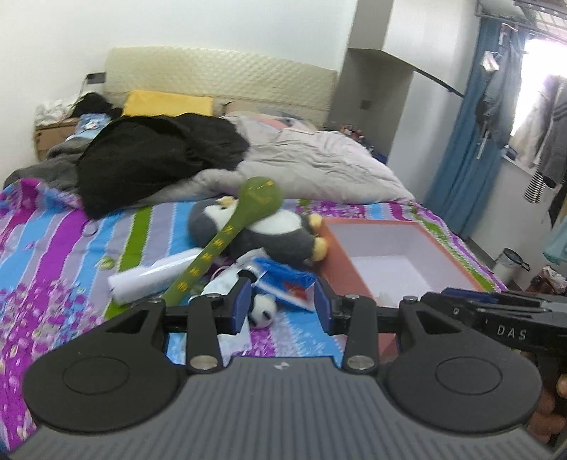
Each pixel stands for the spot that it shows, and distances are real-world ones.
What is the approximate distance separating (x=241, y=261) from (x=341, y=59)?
7.003ft

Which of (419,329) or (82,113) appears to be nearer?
(419,329)

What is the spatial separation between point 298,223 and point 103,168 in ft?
1.79

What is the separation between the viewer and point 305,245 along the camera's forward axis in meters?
0.55

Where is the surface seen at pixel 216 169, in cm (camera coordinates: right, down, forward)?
(-20.0, -16.3, 77.6)

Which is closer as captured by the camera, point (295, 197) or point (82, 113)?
point (295, 197)

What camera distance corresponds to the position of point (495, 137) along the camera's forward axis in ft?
3.72

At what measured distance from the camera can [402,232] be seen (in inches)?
27.15

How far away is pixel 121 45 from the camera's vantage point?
54.44 inches

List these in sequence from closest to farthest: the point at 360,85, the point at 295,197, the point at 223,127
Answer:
1. the point at 295,197
2. the point at 223,127
3. the point at 360,85

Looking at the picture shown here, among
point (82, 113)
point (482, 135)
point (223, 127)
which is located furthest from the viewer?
point (482, 135)

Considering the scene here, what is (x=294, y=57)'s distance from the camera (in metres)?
1.84

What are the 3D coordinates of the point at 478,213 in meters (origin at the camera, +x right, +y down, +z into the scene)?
(1.844, -0.092, 1.991)

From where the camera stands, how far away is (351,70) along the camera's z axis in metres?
1.96

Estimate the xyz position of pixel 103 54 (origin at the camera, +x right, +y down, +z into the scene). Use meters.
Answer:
(-1.365, -1.291, 1.363)

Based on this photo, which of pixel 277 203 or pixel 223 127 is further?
pixel 223 127

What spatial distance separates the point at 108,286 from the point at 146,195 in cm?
30.7

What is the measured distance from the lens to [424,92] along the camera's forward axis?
1766 mm

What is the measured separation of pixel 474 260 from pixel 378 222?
504 mm

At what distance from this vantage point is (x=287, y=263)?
548 mm

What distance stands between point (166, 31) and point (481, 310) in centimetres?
222.5

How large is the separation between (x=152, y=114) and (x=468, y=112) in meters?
2.65

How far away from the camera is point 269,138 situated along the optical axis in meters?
1.26
